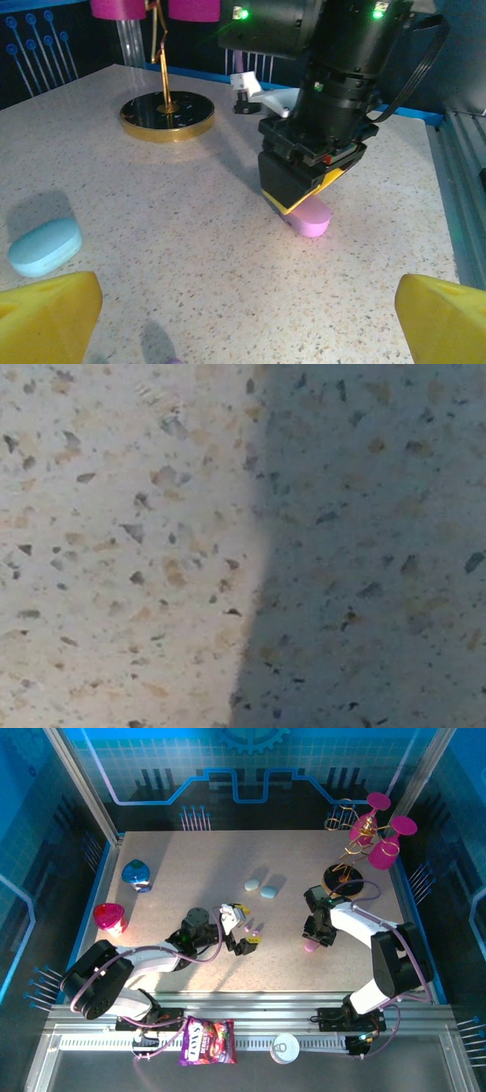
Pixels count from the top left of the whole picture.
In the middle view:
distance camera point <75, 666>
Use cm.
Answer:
I'd estimate 10.5 centimetres.
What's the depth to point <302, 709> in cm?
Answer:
The camera is 10.0 centimetres from point <302, 709>.
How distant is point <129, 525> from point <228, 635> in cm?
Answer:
About 2.2 centimetres, straight-line.
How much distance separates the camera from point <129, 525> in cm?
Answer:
I'd say 9.8 centimetres.
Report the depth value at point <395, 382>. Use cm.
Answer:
8.8 centimetres, roughly.
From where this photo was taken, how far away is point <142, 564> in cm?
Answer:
It's 9.9 centimetres away.
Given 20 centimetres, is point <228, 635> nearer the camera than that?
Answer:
yep
